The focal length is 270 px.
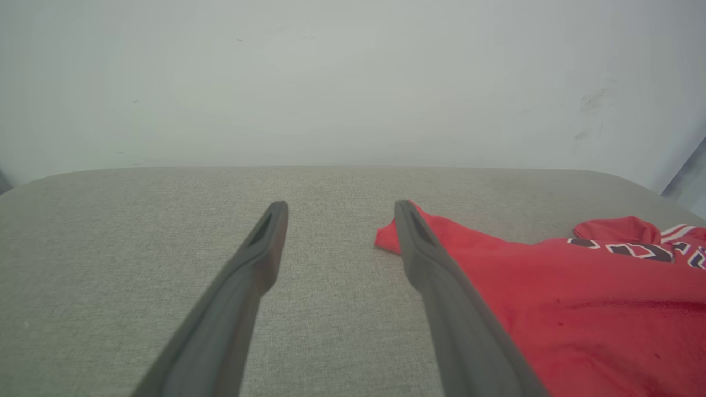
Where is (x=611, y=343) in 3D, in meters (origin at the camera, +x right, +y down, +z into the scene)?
(0.178, 0.105, 0.170)

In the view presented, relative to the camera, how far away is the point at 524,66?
580mm

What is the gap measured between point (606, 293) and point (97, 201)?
50.7 cm

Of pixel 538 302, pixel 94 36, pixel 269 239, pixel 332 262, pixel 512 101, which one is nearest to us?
pixel 269 239

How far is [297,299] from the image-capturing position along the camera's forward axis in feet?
0.708

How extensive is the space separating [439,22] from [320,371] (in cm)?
59.1

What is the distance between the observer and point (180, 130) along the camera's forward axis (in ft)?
1.810

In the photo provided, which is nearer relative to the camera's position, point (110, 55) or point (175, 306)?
point (175, 306)

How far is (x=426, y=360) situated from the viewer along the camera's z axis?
0.186 metres

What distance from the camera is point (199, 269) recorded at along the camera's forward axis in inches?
9.12

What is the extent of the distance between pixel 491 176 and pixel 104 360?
0.507m

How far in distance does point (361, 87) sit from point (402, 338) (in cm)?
48.3

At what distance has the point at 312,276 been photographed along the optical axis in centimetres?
23.5

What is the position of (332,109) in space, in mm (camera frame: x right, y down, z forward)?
(-37, -171, 570)

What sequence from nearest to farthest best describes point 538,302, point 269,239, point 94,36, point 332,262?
point 269,239, point 538,302, point 332,262, point 94,36

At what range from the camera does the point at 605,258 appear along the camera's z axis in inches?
8.09

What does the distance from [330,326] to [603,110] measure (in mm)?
879

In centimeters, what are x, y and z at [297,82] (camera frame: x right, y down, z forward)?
(-10.4, -21.3, 53.4)

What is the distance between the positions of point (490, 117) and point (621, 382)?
57.9 centimetres

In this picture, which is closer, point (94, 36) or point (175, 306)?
point (175, 306)

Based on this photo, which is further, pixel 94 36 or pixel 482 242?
pixel 94 36

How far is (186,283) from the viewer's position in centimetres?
22.0

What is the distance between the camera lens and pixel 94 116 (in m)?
0.514
